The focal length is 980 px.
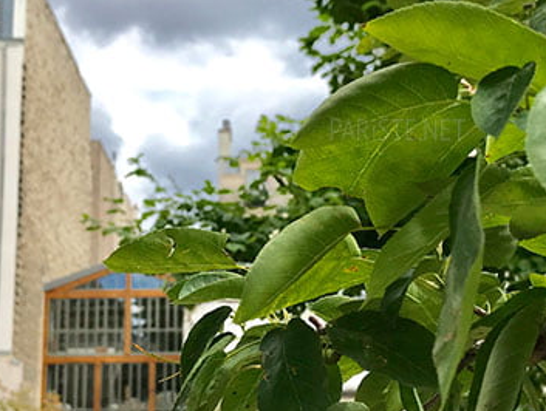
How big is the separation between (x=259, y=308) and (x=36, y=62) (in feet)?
109

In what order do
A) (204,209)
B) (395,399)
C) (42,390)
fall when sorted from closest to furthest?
(395,399) < (204,209) < (42,390)

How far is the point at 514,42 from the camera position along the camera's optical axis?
50 cm

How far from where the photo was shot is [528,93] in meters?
0.55

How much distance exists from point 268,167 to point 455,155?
24.8 ft

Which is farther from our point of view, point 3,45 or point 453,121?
point 3,45

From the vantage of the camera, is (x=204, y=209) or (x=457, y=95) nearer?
(x=457, y=95)

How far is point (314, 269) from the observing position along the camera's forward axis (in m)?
0.62

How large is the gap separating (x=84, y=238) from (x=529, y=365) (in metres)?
42.6

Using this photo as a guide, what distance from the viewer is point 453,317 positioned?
16.9 inches

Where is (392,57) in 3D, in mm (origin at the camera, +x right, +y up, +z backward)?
(729, 904, -6073)

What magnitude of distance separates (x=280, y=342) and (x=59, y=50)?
37.1 meters

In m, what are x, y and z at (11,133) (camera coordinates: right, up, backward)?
(-8.10, 2.22, -30.11)

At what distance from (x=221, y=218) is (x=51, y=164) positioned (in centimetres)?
2731

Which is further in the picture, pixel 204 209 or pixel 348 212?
pixel 204 209

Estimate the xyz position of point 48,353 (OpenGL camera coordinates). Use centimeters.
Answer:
(-709, -467, -3042)

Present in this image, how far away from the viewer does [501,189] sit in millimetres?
537

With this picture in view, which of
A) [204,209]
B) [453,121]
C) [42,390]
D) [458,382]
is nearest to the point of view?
[453,121]

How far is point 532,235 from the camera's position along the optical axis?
1.76 feet

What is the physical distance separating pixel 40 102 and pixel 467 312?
33820mm

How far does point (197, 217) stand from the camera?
8.54 m

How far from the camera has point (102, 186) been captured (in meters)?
45.9

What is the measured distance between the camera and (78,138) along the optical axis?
39.5 meters
